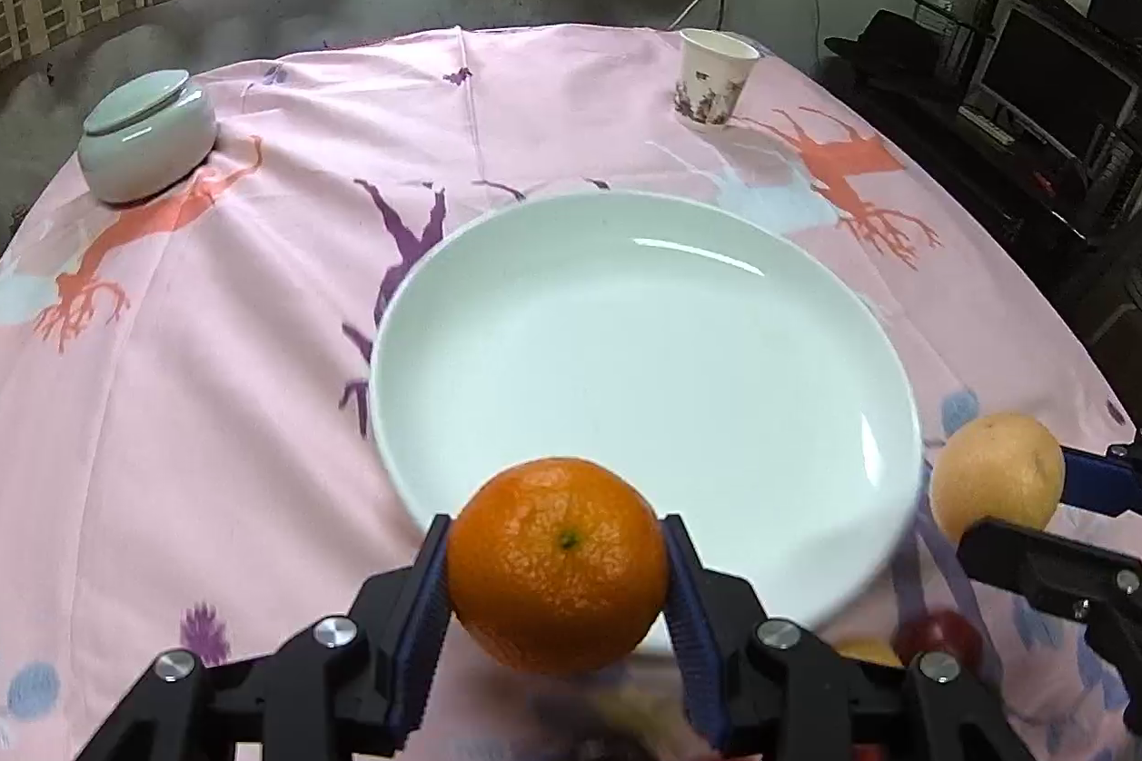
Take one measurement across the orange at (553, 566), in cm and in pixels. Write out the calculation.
Real size ≈ 4.2 cm
Endpoints: (448, 566), (666, 566)
Size in the image = 666 − 448 = 218 px
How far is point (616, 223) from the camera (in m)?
0.315
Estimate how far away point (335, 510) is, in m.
0.216
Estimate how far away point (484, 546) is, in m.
0.098
